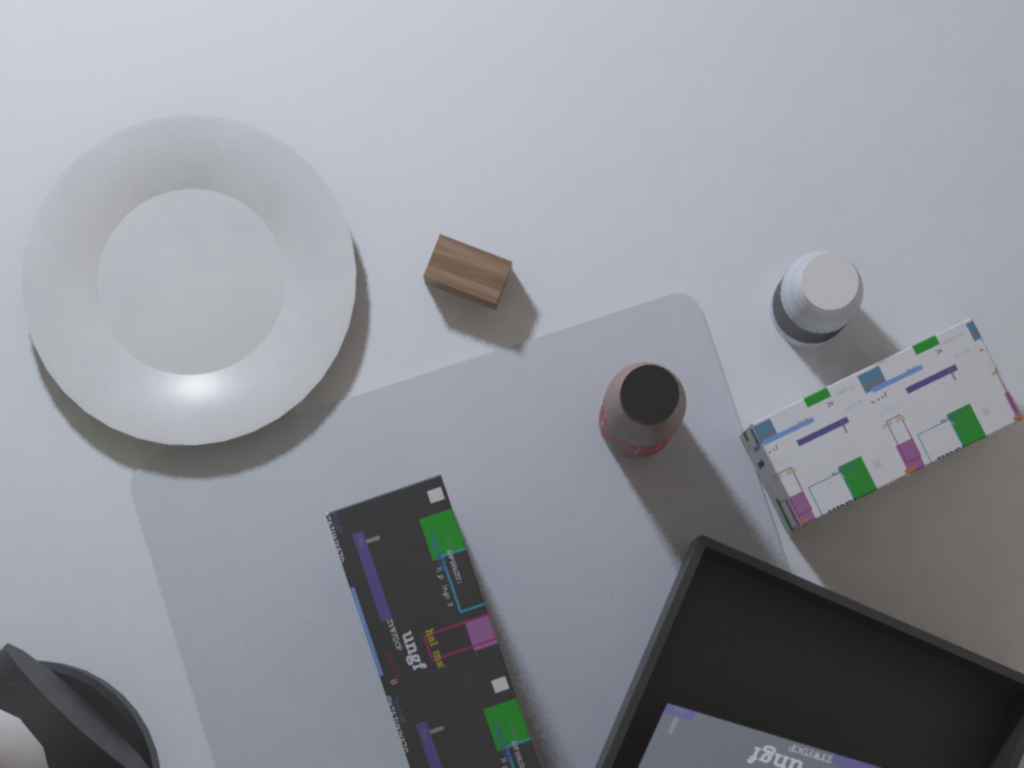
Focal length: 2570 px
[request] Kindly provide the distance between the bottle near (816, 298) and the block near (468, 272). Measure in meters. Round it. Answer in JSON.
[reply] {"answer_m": 0.2}
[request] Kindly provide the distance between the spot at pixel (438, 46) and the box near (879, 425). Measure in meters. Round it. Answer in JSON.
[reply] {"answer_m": 0.3}
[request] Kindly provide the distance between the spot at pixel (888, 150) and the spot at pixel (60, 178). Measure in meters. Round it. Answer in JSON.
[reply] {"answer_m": 0.5}
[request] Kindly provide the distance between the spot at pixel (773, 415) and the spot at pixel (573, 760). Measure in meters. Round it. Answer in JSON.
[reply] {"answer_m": 0.2}
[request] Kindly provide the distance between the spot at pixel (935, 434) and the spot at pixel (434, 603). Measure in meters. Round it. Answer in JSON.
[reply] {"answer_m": 0.3}
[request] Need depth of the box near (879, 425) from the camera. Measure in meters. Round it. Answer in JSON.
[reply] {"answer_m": 1.4}
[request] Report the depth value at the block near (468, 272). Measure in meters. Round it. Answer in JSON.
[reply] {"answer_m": 1.4}
